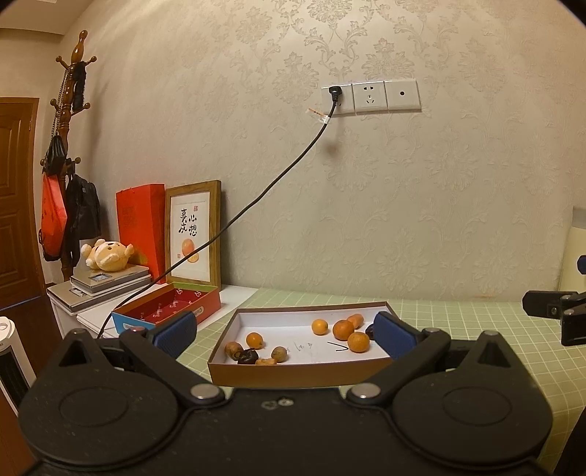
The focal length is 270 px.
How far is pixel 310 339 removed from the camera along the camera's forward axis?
0.521 m

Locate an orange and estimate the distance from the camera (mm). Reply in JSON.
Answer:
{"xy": [253, 339], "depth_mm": 490}

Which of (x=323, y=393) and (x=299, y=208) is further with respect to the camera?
(x=299, y=208)

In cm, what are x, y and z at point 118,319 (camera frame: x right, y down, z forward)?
(-39.1, 16.2, 52.4)

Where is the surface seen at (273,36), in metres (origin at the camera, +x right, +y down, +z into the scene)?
(-0.048, -0.672, 0.670)

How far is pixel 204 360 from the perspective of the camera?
0.459 metres

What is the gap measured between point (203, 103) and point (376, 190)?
65.1cm

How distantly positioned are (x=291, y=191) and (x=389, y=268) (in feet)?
1.132

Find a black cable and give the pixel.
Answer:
(276, 180)

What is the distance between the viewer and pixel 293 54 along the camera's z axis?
66.2cm

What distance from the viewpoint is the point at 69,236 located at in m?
0.980

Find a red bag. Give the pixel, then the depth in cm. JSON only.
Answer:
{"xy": [139, 227], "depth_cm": 91.7}

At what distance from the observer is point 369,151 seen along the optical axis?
0.649 meters

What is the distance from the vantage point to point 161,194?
2.987 ft

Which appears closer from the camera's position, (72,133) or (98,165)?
(98,165)

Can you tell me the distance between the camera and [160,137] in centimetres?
93.1

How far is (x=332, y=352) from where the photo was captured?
0.467 m

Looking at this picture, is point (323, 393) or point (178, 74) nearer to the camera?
point (323, 393)

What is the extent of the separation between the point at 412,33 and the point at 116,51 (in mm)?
1489

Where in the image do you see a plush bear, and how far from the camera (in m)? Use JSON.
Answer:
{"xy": [106, 253], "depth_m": 0.835}

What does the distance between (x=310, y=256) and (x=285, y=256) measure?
7.8 centimetres

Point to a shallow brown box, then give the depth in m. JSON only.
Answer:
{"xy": [293, 377], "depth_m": 0.372}
